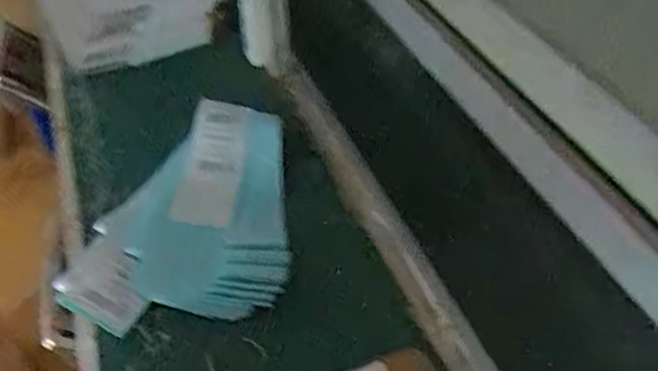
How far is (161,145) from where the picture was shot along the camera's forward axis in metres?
0.877

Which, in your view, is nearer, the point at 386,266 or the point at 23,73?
the point at 386,266

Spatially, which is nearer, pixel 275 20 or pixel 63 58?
pixel 275 20

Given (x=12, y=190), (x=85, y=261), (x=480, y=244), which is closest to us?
(x=85, y=261)

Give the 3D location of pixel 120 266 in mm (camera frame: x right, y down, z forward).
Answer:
(-252, 97, 721)

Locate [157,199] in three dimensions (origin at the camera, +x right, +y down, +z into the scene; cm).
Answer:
(-23.6, 1.9, 82.1)

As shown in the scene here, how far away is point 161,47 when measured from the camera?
3.658ft

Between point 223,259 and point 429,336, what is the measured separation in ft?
0.871

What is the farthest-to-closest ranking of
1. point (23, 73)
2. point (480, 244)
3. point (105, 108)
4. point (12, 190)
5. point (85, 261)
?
point (12, 190)
point (23, 73)
point (105, 108)
point (480, 244)
point (85, 261)

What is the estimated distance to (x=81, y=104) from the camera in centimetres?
95.2

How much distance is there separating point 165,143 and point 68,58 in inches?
11.40

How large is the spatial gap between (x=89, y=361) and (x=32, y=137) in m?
1.204

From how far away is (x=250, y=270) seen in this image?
726mm

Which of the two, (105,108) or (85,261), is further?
(105,108)

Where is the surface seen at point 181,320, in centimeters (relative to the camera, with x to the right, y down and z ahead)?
(-17.1, 15.6, 69.3)

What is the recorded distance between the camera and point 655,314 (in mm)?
646

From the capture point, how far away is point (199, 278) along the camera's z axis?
2.371 ft

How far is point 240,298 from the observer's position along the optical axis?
70.9cm

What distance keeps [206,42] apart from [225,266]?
1.682ft

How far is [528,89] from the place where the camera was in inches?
18.05

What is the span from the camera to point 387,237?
81.6 cm

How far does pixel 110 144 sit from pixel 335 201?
1.178ft

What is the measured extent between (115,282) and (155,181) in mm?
178
